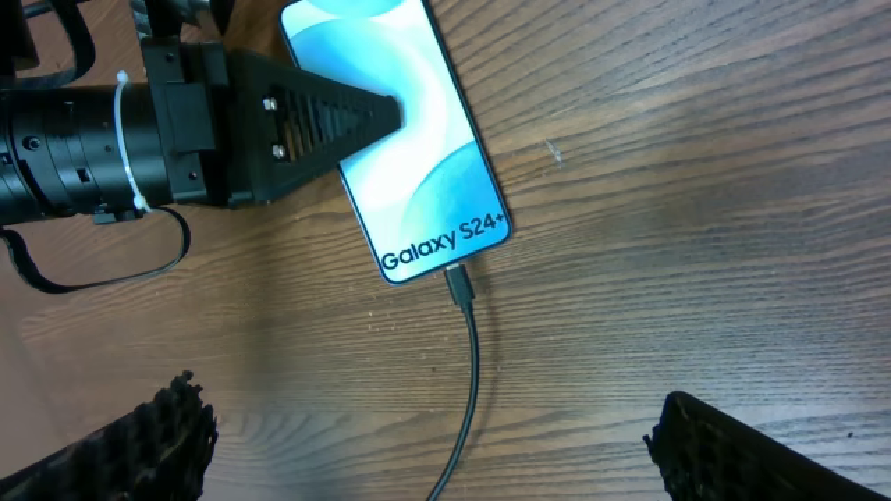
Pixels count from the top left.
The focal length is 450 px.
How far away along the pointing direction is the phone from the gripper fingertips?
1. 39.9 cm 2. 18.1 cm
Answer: 2. 18.1 cm
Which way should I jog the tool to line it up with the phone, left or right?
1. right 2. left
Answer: 2. left
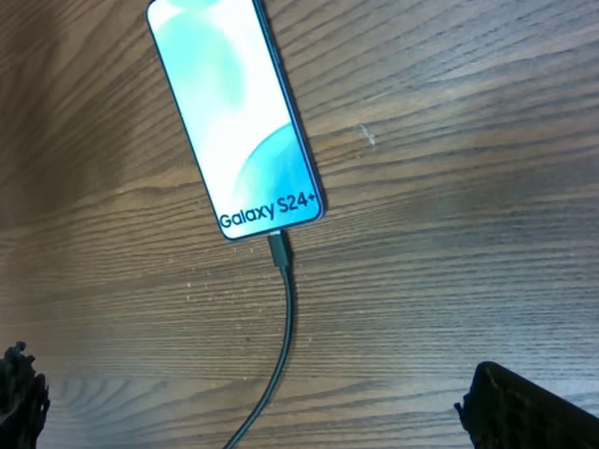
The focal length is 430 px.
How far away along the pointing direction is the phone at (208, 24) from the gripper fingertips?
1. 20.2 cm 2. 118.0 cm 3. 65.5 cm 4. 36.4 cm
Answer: 1. 20.2 cm
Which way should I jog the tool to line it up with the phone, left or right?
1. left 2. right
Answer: 1. left
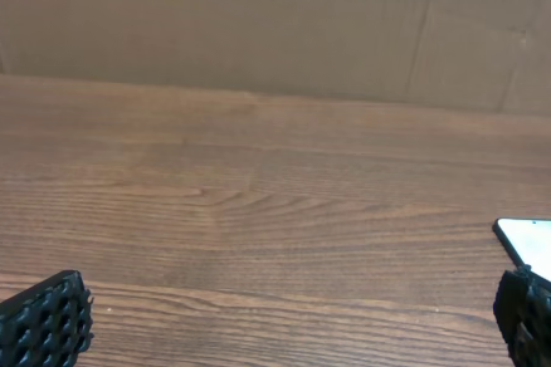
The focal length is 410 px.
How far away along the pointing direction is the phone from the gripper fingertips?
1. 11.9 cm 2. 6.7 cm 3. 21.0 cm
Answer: 3. 21.0 cm
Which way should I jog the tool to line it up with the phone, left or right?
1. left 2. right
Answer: 2. right
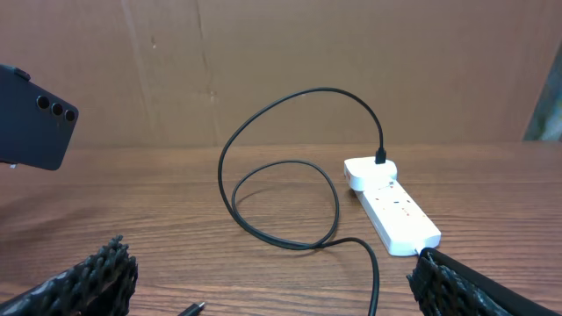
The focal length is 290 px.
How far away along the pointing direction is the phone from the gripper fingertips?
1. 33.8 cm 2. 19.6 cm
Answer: 2. 19.6 cm
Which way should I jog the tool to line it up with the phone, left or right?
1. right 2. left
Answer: 2. left
